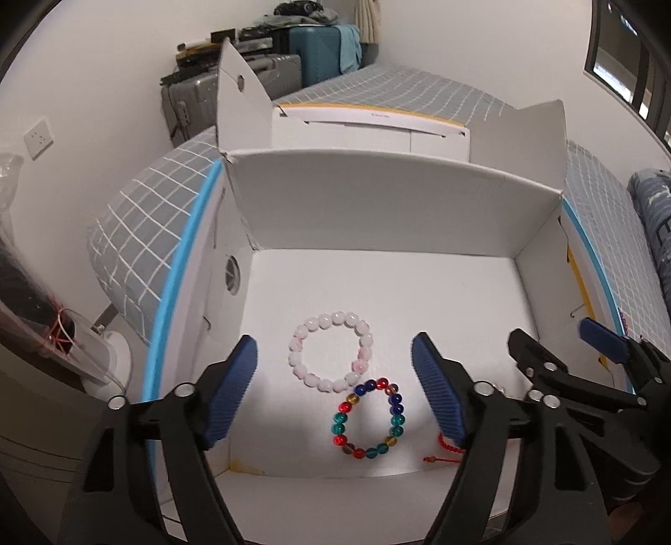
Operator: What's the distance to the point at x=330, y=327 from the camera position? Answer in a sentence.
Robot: From where the picture was taken, the point at x=330, y=327 is about 22.5 centimeters away.
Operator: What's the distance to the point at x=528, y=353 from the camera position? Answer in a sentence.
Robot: From where the picture was taken, the point at x=528, y=353 is about 10.9 centimeters away.
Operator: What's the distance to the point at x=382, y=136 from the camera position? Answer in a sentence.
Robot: From where the picture was taken, the point at x=382, y=136 is about 36.7 centimeters away.
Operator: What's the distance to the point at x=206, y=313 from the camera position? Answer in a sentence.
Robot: From where the picture was taken, the point at x=206, y=313 is about 15.3 centimeters away.
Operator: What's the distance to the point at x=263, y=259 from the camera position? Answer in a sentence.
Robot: From where the picture was taken, the point at x=263, y=259 is about 25.9 centimeters away.
